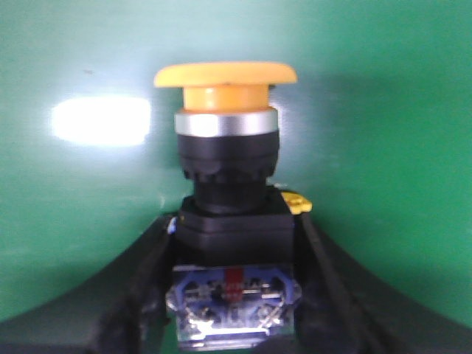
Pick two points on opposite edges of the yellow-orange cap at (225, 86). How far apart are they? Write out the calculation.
Real span ≈ 1.2 cm
Edges: (225, 63), (225, 111)
Apparent span = 111 − 63 = 48 px
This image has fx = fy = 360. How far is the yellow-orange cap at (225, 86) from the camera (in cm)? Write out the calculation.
Depth = focal length × real span ÷ apparent span = 360 × 1.2 ÷ 48 = 9.0 cm
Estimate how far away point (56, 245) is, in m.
0.13
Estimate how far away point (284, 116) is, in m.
0.12
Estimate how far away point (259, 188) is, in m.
0.10
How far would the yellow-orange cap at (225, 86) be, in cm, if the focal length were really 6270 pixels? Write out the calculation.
Depth = focal length × real span ÷ apparent span = 6270 × 1.2 ÷ 48 = 156.8 cm
